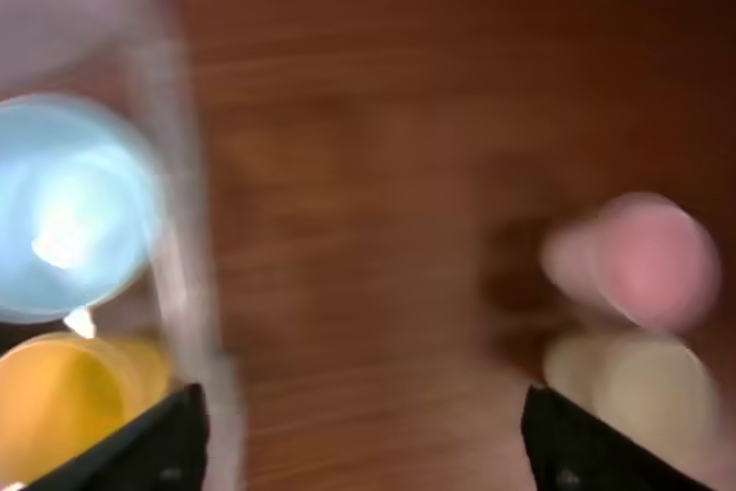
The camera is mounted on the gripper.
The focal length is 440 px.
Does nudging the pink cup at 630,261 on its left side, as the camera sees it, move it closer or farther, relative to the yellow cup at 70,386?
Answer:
farther
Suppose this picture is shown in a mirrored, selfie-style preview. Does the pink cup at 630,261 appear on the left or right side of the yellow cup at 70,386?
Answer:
left
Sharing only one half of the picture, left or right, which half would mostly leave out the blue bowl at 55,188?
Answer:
right
